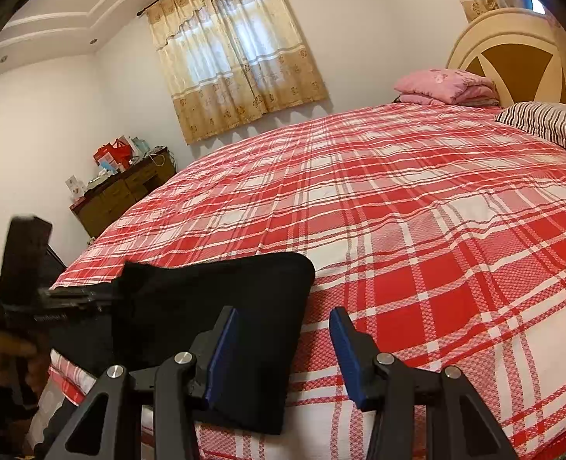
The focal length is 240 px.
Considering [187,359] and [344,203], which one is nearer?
[187,359]

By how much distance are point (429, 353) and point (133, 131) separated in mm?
3346

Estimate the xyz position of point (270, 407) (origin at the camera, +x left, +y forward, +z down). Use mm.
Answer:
(7, 110, 102)

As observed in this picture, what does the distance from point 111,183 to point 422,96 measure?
2.334m

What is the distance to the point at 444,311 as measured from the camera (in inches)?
4.91

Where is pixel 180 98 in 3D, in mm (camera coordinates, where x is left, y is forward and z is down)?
(1112, 2145, -1466)

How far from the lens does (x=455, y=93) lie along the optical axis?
78.8 cm

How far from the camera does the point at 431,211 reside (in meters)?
0.218

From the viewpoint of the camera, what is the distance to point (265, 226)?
330mm

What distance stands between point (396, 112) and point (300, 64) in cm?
155.2

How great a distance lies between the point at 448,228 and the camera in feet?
0.604

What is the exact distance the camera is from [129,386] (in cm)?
5.9

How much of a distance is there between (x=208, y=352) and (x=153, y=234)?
481 mm

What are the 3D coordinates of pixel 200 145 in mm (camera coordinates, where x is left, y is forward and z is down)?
(930, 2469, -975)

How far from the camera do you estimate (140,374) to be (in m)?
0.066

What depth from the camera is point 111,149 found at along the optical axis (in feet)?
6.435

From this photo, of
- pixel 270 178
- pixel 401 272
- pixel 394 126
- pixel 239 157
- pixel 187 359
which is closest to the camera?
pixel 187 359

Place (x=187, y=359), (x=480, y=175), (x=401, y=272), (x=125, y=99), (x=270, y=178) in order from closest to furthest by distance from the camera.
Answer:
(x=187, y=359)
(x=401, y=272)
(x=480, y=175)
(x=270, y=178)
(x=125, y=99)

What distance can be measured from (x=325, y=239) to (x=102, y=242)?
0.719 metres

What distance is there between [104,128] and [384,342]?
10.663 feet

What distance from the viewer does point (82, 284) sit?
1.288ft

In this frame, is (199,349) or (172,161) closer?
(199,349)

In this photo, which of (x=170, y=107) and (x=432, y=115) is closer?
(x=432, y=115)
